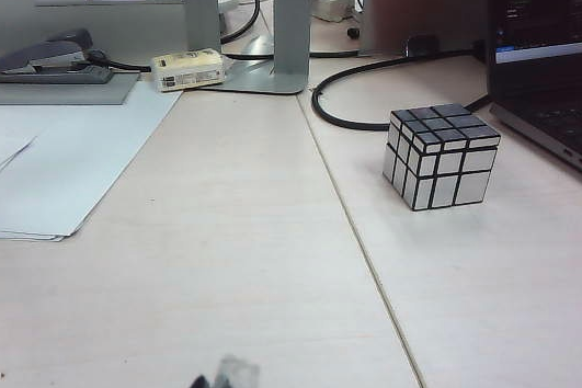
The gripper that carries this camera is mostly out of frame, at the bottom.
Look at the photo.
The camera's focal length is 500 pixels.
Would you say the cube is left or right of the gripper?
right
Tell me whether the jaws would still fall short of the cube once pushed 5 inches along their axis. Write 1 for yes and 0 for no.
1
